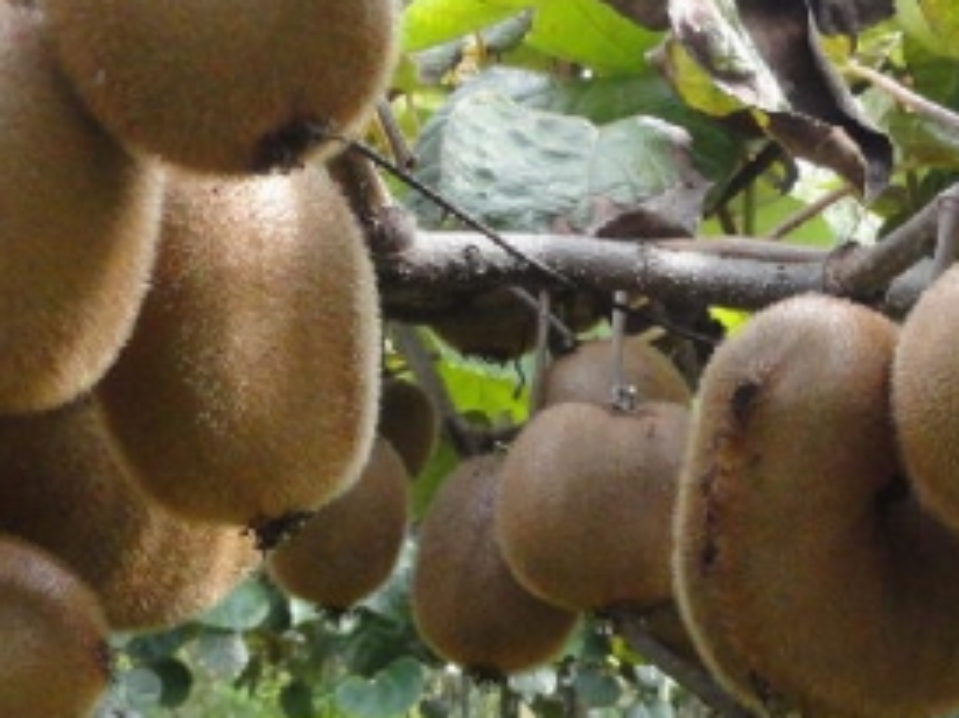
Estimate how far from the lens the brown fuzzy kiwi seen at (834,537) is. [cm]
39.9 centimeters.
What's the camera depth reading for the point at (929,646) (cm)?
41.0 centimeters.
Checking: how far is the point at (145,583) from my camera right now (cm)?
45.2 centimeters.
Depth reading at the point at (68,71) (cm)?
35.6 centimeters.
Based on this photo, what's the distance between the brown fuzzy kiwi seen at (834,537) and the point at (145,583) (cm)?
14.9 centimeters.
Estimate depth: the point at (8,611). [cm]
41.5 centimeters.
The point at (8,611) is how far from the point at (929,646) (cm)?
17.3 centimeters.
